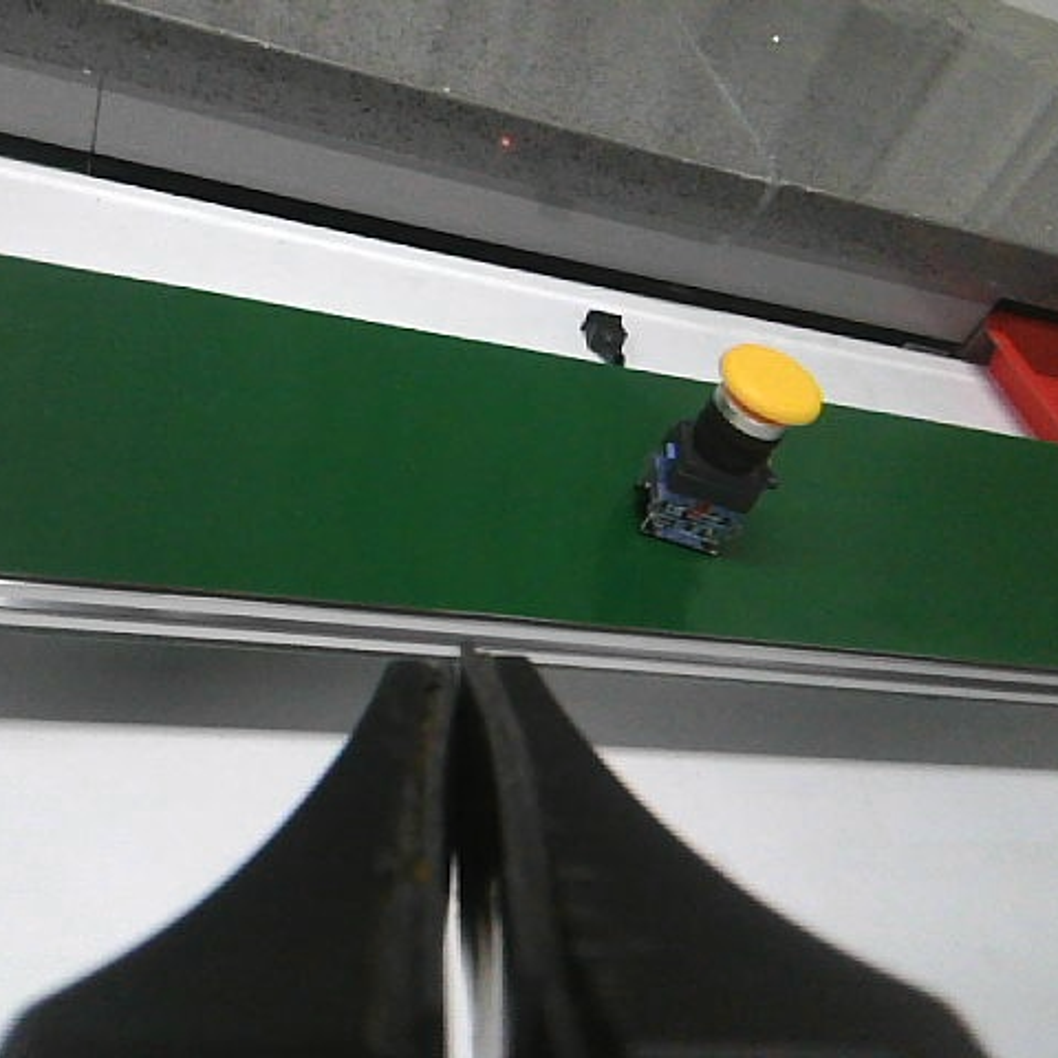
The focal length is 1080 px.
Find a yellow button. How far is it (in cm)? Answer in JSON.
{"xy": [765, 380], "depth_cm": 37.6}
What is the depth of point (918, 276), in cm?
69.4
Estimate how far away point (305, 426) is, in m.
0.390
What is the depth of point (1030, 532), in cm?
49.5
